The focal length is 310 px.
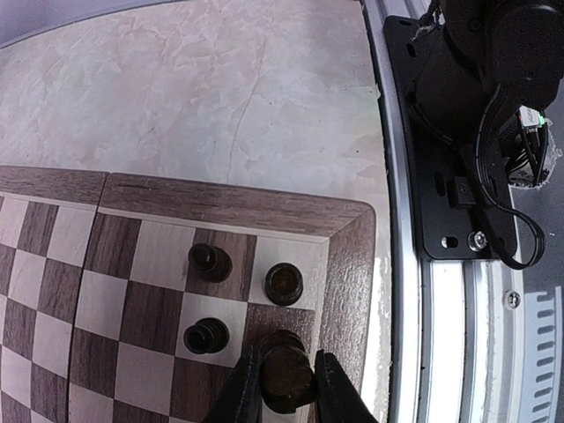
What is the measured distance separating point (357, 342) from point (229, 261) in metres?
0.068

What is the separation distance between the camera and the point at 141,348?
0.413ft

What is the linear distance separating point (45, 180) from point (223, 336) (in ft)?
0.477

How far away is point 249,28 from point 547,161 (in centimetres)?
26.2

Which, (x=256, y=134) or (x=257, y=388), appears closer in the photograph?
(x=257, y=388)

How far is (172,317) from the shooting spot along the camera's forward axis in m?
0.131

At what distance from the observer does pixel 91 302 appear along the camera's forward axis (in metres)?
0.132

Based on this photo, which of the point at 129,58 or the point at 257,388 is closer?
the point at 257,388

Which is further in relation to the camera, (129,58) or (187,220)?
(129,58)

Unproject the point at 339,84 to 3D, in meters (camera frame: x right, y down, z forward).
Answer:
(0.039, -0.089, 0.202)

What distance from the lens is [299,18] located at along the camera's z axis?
0.226 meters

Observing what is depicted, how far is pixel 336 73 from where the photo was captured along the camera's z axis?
8.06 inches

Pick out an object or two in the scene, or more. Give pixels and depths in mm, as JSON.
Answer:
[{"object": "board", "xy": [220, 204], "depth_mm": 148}]

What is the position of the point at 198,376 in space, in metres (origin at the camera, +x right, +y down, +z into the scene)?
(-0.038, 0.074, 0.123)

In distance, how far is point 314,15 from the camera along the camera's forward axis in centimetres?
22.7

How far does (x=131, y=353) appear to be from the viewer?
12.5cm

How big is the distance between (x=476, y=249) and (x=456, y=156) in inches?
2.29

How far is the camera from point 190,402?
11.9 centimetres
